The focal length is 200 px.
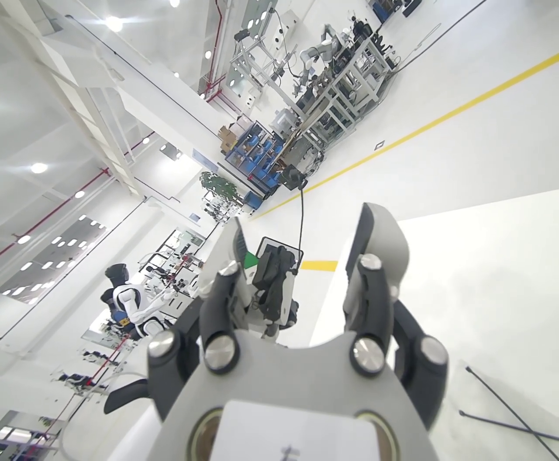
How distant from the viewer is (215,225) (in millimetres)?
6320

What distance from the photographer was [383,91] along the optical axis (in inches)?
140.32

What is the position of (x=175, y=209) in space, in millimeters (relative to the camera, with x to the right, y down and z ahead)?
(-3865, -206, 6196)

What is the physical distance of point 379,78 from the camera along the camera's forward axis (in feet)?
11.63

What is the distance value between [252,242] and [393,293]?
401.8 cm

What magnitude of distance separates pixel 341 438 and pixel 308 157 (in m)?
4.63

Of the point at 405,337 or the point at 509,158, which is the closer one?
the point at 405,337

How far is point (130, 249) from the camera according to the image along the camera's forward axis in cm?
569.4

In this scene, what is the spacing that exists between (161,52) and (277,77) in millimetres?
3106

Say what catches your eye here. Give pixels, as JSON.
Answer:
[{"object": "zip tie", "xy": [507, 406]}]

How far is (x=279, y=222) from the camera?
3.54 metres

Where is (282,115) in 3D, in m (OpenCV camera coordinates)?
(-0.287, -2.140, 4.117)

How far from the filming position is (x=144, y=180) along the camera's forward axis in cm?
611.3

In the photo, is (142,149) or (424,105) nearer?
(424,105)

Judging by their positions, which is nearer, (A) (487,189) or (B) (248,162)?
(A) (487,189)

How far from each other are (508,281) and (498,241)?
71 millimetres

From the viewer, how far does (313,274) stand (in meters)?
1.84

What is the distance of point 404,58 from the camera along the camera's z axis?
363.2cm
